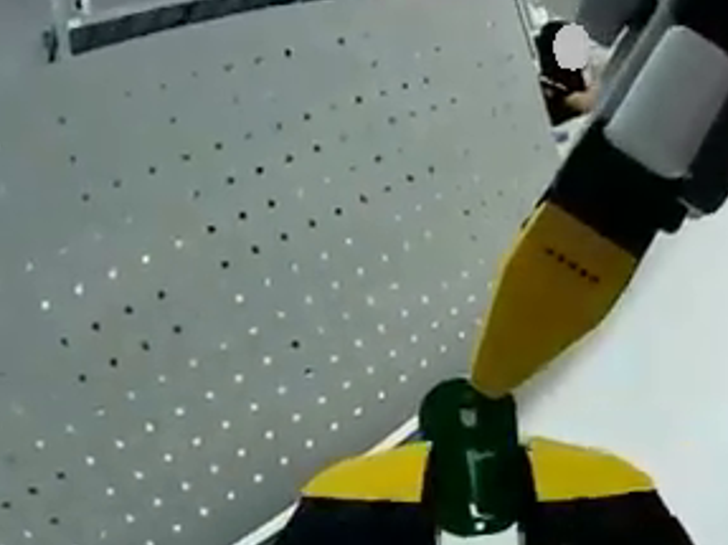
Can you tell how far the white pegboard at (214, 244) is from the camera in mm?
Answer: 367
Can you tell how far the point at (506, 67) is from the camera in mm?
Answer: 519
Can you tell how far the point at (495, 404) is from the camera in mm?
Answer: 118
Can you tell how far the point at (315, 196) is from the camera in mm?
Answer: 409
